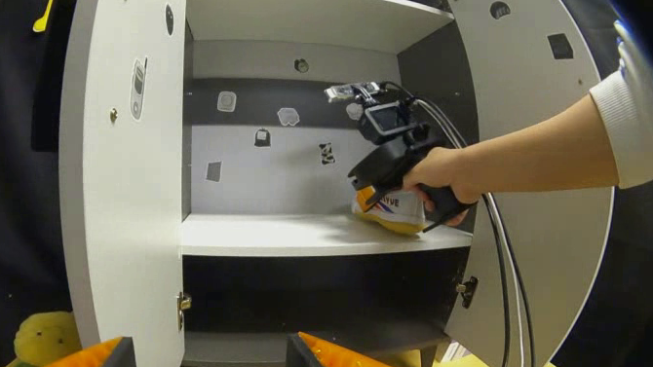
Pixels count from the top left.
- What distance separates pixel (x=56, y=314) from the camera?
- approx. 37.3 cm
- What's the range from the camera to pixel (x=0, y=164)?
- approx. 47.5 cm
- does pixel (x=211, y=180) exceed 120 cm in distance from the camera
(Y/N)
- N
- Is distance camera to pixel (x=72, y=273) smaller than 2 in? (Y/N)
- N
